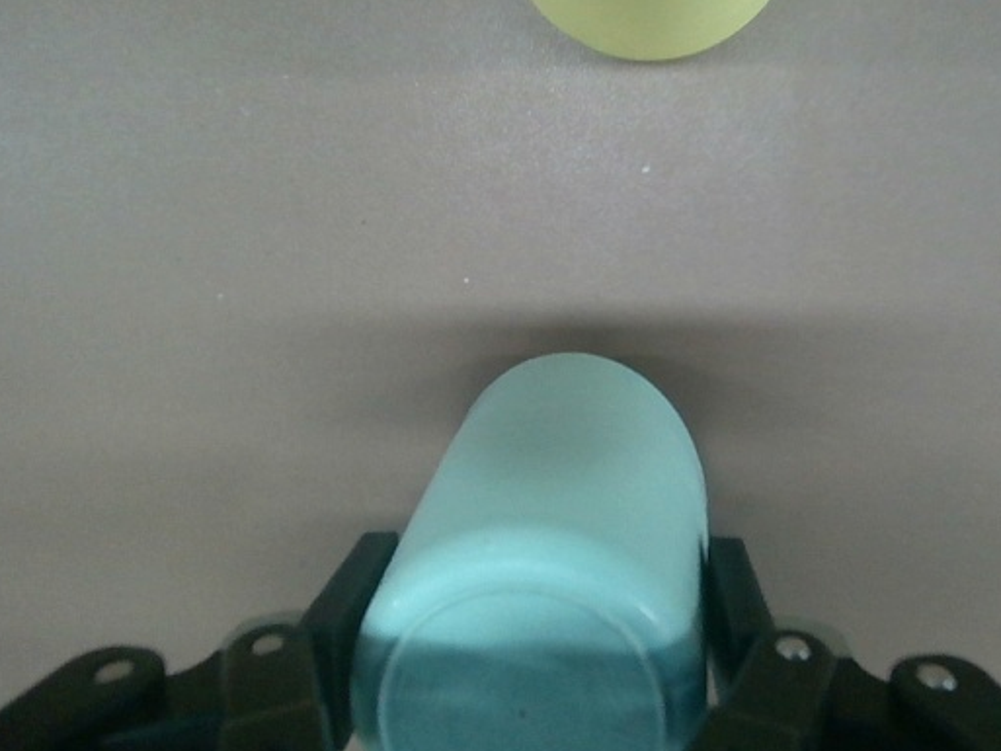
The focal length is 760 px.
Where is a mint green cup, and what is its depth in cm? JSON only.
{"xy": [531, 632], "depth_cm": 11.6}
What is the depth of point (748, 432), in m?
0.207
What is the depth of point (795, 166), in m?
0.200
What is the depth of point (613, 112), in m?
0.201
